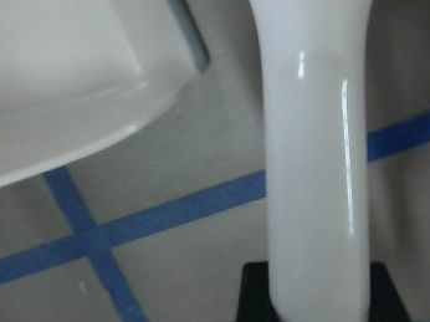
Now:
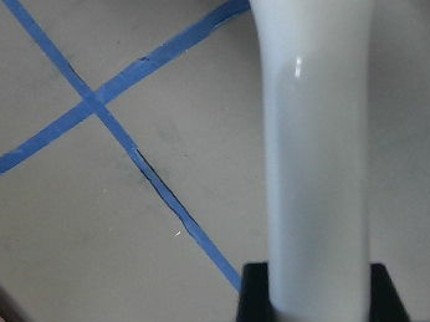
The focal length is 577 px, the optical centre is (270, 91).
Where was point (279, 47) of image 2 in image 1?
moved
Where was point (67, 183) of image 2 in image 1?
out of view
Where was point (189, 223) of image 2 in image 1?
out of view
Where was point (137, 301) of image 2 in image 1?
out of view
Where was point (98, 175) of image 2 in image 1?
out of view
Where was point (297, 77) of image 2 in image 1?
moved
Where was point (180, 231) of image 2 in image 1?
out of view
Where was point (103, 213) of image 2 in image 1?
out of view
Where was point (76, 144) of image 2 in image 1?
out of view
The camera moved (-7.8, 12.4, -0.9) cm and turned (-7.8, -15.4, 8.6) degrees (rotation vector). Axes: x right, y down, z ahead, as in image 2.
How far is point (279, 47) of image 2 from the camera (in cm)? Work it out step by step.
Same point in image 1: it moved, so can't triangulate
Estimated depth ≈ 12.9 cm
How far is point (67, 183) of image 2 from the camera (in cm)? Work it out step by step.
Same point in image 1: out of view, so can't triangulate
Estimated depth ≈ 38.4 cm
